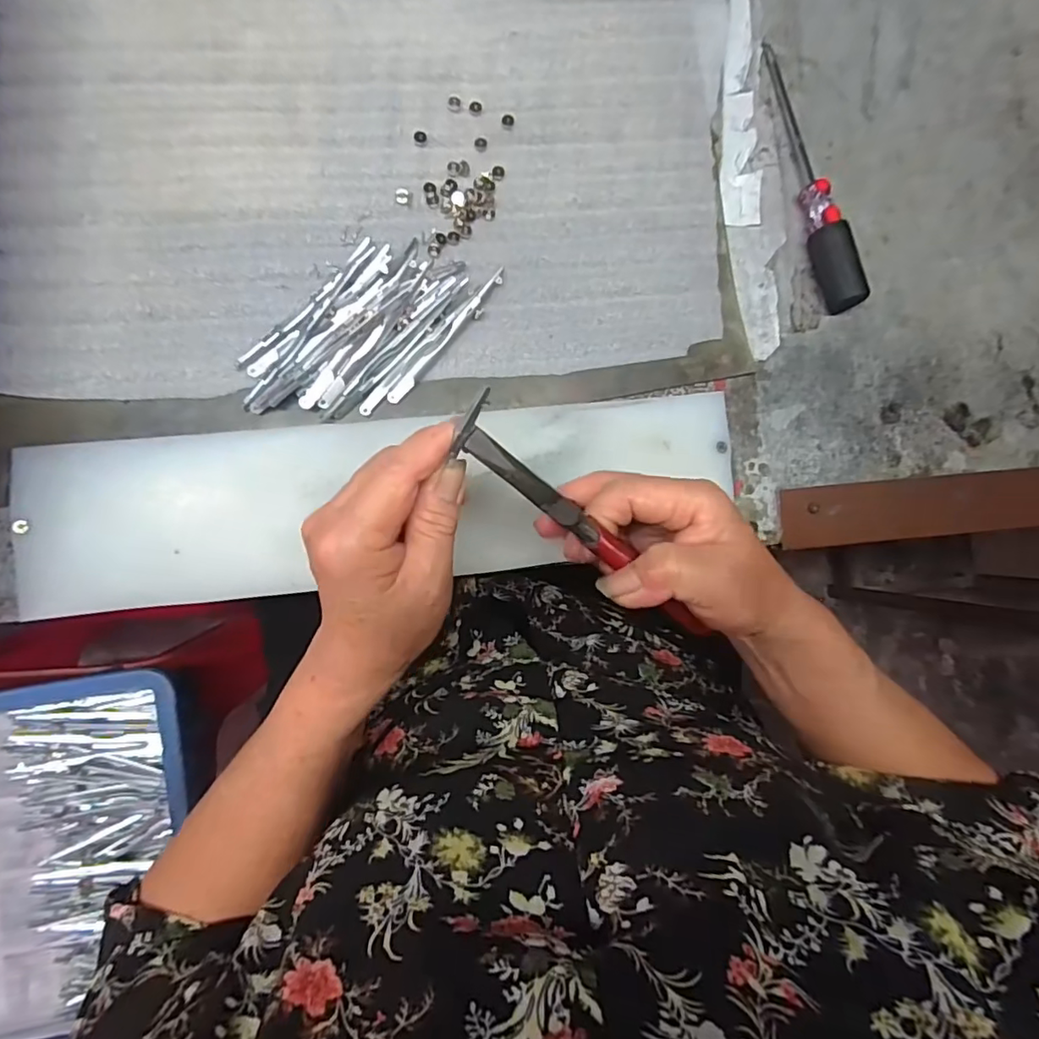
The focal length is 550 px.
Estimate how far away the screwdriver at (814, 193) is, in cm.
35.4
